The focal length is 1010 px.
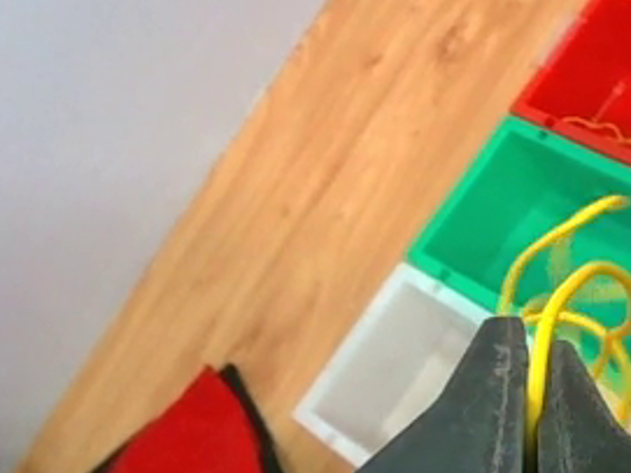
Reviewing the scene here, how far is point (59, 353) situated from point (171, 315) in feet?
0.297

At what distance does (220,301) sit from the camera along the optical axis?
2.703 ft

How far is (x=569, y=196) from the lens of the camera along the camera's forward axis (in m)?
0.692

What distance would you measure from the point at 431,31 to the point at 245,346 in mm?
298

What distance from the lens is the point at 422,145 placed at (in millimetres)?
791

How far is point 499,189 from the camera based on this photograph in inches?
26.54

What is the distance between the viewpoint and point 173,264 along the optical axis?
0.869 meters

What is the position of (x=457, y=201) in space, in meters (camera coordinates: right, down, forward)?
(0.093, -0.023, 0.652)

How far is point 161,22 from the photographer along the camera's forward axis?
81.7cm

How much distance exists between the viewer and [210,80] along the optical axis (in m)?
0.865

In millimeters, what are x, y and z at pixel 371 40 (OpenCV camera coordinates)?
(50, -168, 871)

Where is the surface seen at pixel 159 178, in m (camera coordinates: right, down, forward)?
(-0.121, -0.048, 0.863)

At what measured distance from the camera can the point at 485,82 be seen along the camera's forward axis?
0.789 m

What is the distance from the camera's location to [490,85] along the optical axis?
2.573 feet

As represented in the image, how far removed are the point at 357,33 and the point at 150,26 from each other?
177 millimetres
